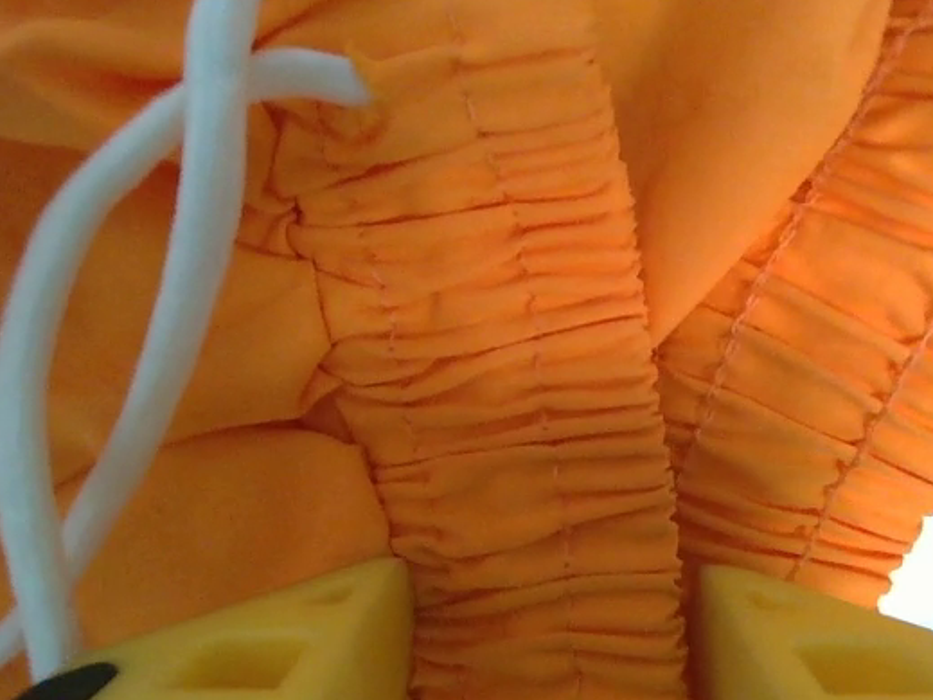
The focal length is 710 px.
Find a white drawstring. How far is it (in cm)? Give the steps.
Location: (180, 261)
Endpoints: (36, 228), (209, 320)
Apparent size = √((209 − 36)² + (320 − 228)²) = 196 px
Physical size ≈ 2.1 cm
Depth = focal length × physical size / apparent size = 710 × 2.1 / 196 = 7.6 cm
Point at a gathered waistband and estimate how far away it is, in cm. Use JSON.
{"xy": [522, 441], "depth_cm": 8.4}
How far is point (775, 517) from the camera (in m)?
0.09
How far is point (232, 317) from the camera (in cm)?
8.4
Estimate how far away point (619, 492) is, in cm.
8.5
